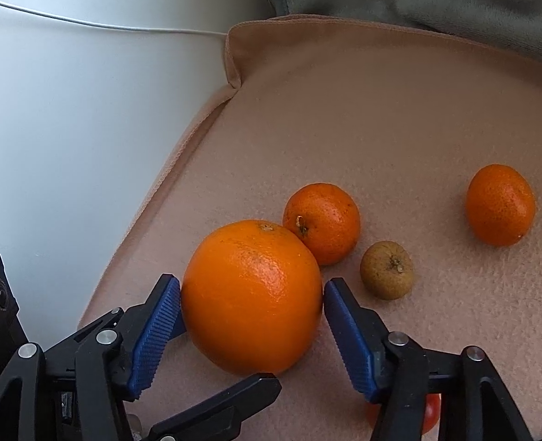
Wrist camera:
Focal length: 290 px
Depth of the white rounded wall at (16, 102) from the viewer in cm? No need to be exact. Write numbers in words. twelve centimetres
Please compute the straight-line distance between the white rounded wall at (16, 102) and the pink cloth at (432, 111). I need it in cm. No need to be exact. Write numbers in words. twenty-seven centimetres
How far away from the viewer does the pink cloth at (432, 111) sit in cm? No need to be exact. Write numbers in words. fourteen centimetres
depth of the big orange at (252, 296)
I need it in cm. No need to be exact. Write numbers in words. ten centimetres
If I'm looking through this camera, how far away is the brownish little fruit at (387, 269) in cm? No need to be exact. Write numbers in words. eleven centimetres
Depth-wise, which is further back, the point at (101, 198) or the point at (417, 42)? the point at (101, 198)
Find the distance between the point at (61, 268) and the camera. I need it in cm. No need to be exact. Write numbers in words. twenty centimetres
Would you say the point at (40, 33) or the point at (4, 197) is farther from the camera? the point at (4, 197)
